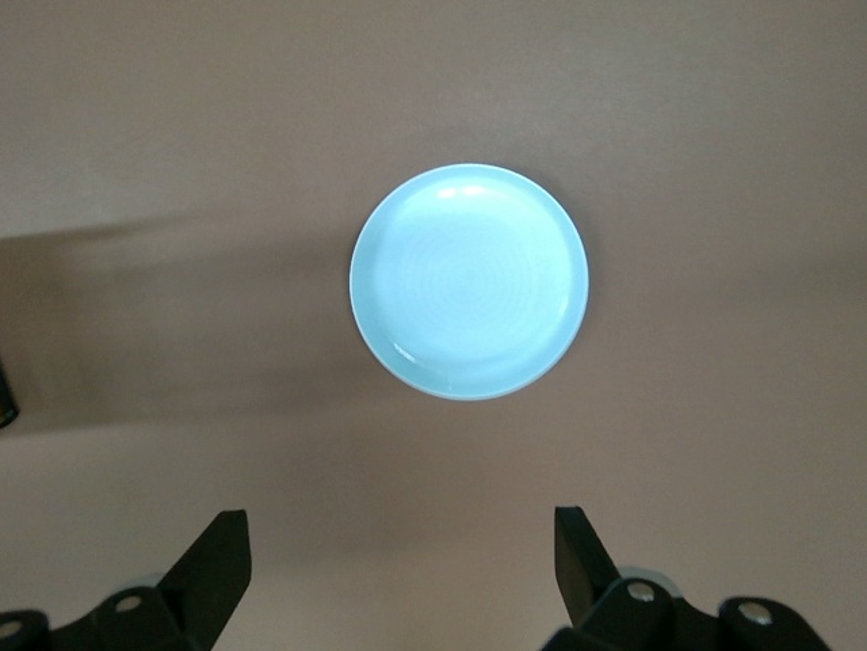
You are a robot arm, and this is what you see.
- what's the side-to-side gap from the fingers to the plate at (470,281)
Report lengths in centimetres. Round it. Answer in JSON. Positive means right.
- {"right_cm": 4}
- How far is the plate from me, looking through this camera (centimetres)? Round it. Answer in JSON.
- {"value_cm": 42}
